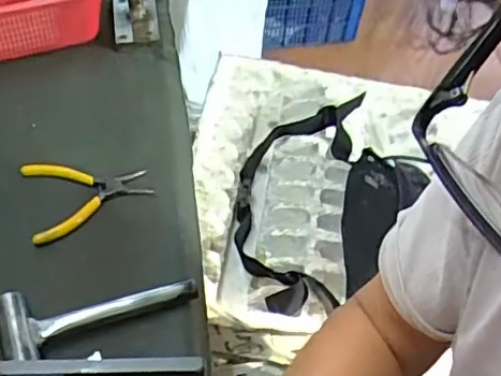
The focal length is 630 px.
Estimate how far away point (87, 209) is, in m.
0.66
